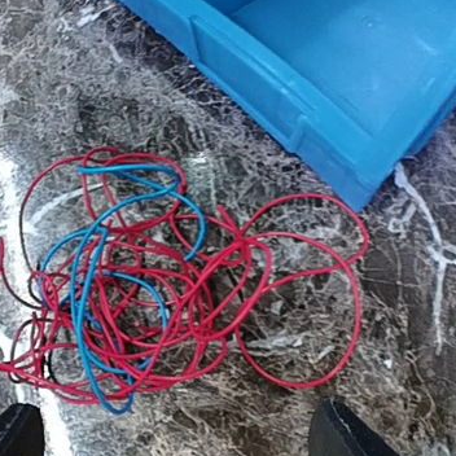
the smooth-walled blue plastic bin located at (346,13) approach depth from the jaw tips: 21.3 cm
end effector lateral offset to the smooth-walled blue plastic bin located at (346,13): 10.7 cm to the right
